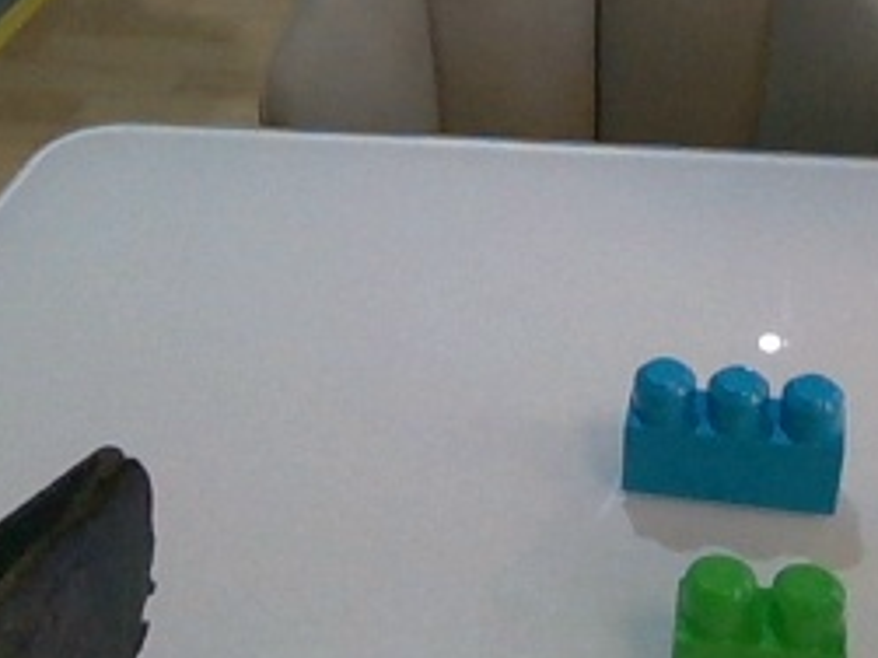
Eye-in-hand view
Input: I need the length of the blue brick near column 725, row 442. Measure in m.
Output: 0.092
